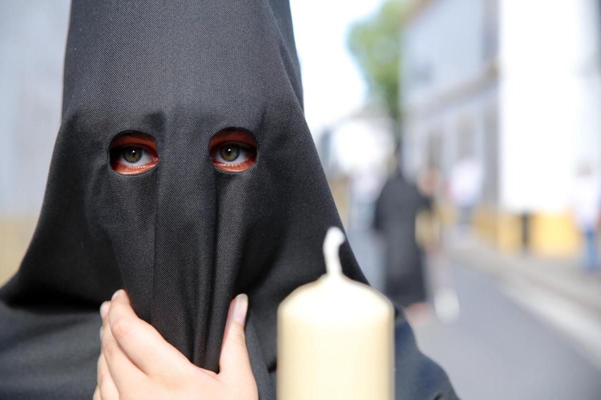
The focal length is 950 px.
how long is the thing, the candle wick located at [333, 250]
Measure in m. Answer: 0.027
Any idea how wide the candle wick located at [333, 250] is in m? Answer: 0.008
how far away is the candle wick located at [333, 250] from the camera in this shot
Measure in m. Answer: 0.520
